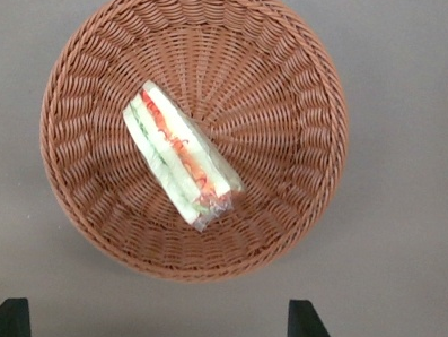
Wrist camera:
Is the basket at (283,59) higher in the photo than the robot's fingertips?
yes
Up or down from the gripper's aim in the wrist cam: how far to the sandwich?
2.3 cm up
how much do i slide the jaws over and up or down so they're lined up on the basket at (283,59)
10.1 cm right; 11.0 cm up
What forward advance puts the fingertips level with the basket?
28.6 cm
